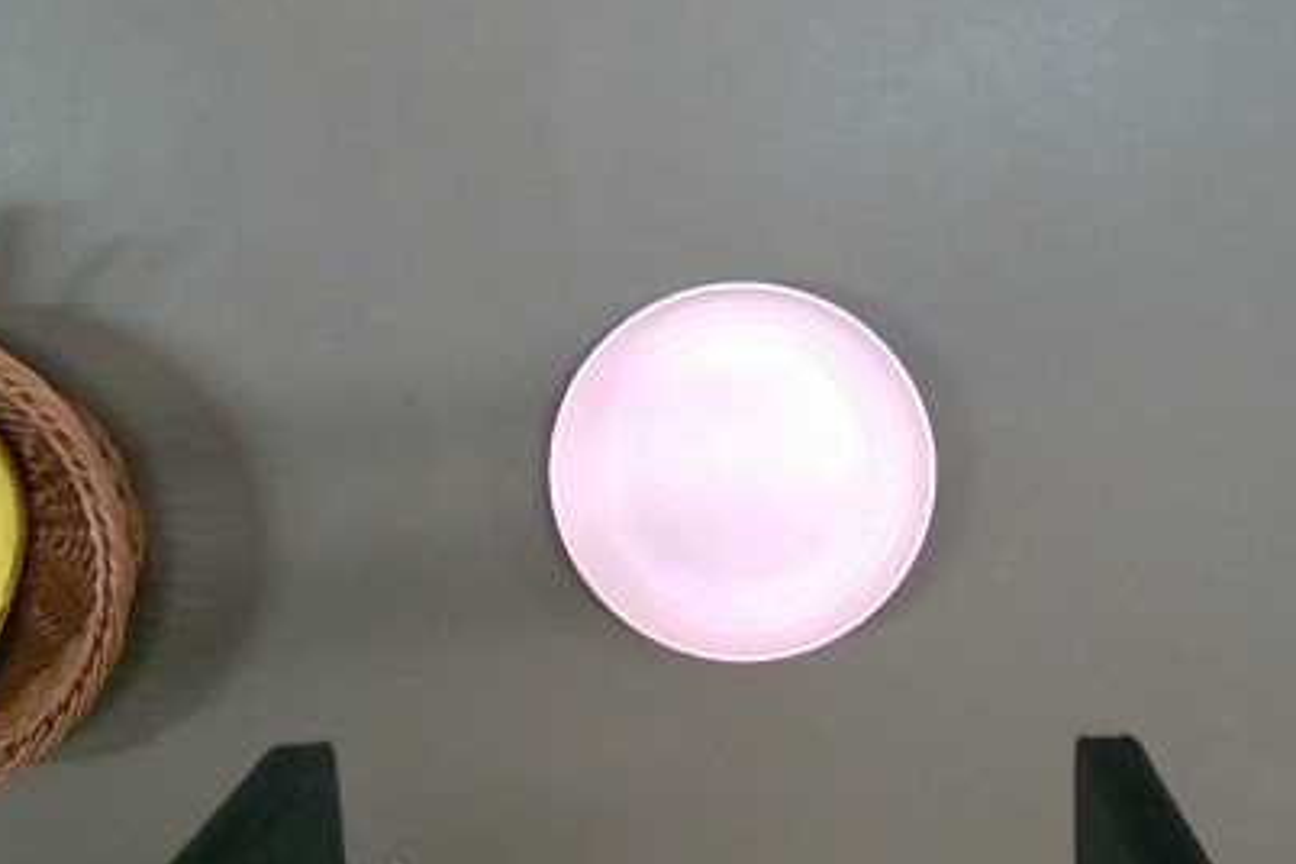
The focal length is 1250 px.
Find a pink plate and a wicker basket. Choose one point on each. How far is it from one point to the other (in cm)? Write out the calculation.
Pink plate: pixel (743, 440), depth: about 65.6 cm
Wicker basket: pixel (62, 633), depth: about 65.7 cm
Difference in the image plane: about 37.6 cm
Depth difference = 65.7 - 65.6 = 0.1 cm
Straight-line distance = sqrt(difference in the image plane^2 + depth difference^2) = sqrt(37.6^2 + 0.1^2) = 37.6 cm
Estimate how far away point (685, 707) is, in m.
0.678
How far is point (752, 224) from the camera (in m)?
0.655
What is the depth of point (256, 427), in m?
0.666
